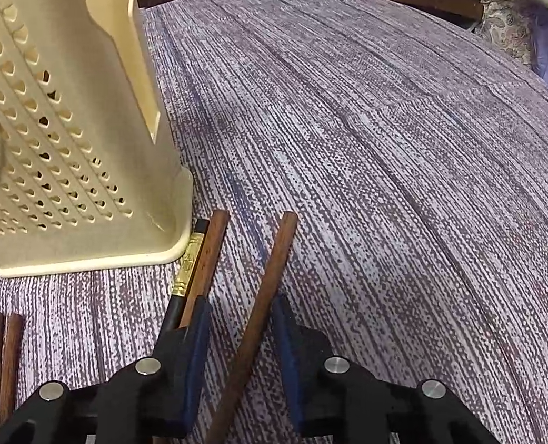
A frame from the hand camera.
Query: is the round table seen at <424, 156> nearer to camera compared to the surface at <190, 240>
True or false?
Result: False
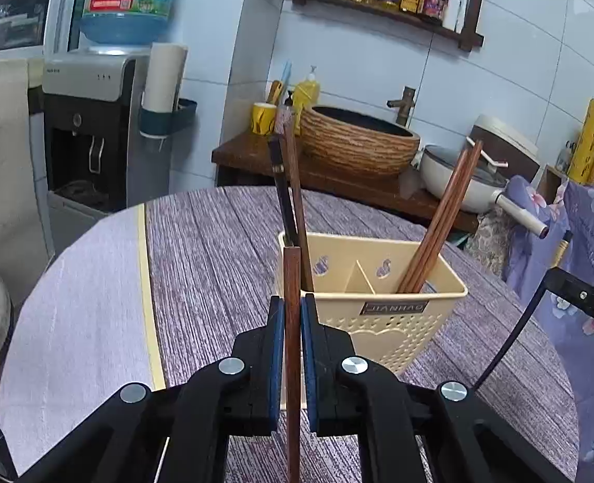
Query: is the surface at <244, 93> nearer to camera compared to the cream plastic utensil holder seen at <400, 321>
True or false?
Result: False
